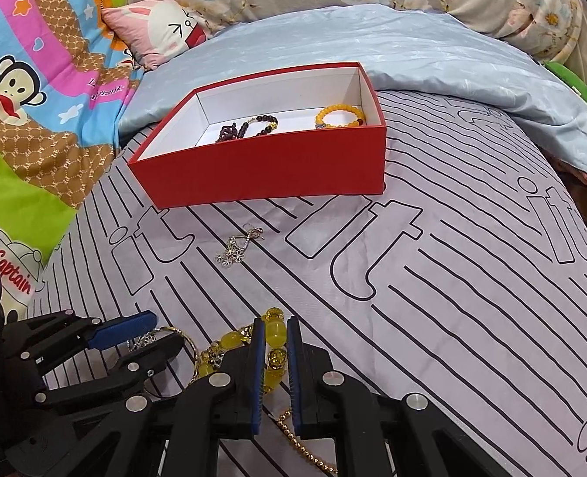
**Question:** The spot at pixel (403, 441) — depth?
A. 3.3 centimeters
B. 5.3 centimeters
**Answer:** B.

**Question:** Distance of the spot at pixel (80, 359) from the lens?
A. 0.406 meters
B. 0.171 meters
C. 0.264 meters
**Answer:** B.

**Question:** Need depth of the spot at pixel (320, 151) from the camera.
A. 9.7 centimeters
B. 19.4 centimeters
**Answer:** B.

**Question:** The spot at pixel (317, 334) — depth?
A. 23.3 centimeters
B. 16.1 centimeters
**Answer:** B.

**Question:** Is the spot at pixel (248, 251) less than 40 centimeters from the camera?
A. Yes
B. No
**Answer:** A.

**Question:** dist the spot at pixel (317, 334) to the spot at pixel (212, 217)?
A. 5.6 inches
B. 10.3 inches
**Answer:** A.

